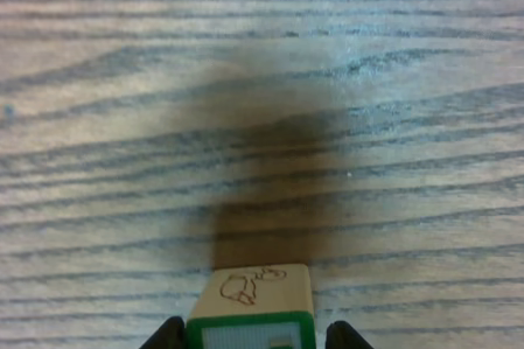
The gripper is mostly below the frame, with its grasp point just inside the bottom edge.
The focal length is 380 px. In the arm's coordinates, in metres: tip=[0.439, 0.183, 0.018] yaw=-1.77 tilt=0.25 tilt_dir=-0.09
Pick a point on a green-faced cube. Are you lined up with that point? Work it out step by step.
Green-faced cube: at (251, 325)
Where the gripper would land: (266, 339)
Gap right in the image ≈ -0.003 m
Gap up in the image ≈ 0.009 m
Image right, in the arm's axes = (cos(yaw), sin(yaw)) = (cos(-1.77), sin(-1.77)) = (-0.198, -0.980)
Image up, in the arm's axes = (-sin(yaw), cos(yaw)) = (0.980, -0.198)
Move = gap right × image right + gap up × image up = -0.003 × (-0.198, -0.980) + 0.009 × (0.980, -0.198) = (0.009, 0.001) m
Goal = tip + move = (0.439, 0.183) + (0.009, 0.001) = (0.448, 0.184) m
Length of the move = √(0.009² + 0.001²) = 0.009 m
Lined up (within 0.02 m)? 0.009 < 0.02, so yes
